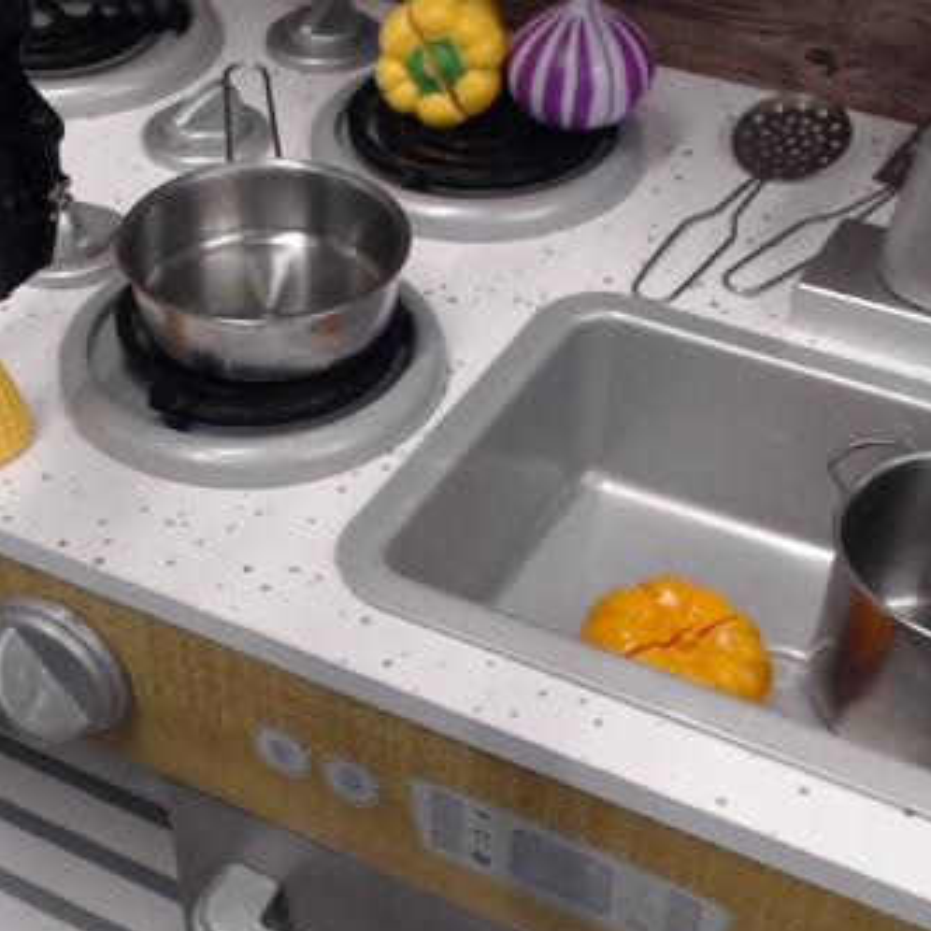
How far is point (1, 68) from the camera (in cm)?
49.0
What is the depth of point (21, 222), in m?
0.501
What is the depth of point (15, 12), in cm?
49.3
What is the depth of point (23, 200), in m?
0.495
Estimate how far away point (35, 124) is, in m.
0.476
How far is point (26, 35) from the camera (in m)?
0.501
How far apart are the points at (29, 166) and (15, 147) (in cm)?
0.7
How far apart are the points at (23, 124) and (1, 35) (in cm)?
3.7
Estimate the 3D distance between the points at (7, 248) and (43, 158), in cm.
3.3
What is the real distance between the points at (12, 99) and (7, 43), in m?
0.026
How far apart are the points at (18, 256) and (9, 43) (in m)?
0.062
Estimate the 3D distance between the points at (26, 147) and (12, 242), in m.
0.038
